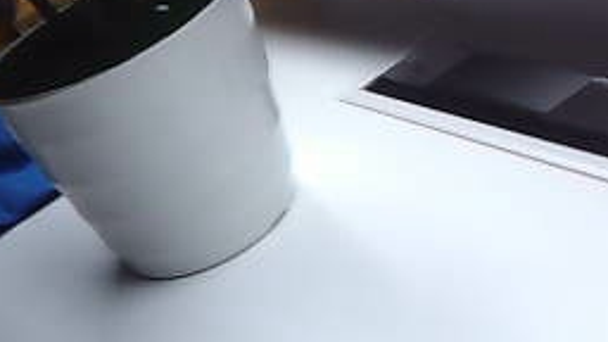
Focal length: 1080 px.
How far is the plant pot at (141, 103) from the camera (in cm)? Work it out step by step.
True size ≈ 13.0 cm
Opposite edges: (54, 183), (267, 72)
Size in the image = √((267 − 54)² + (183 − 72)²) = 240 px
Depth = focal length × true size / size in the image = 1080 × 13.0 / 240 = 58.5 cm
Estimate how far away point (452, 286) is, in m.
0.505
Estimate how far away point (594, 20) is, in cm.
63.6
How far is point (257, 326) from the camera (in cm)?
54.5
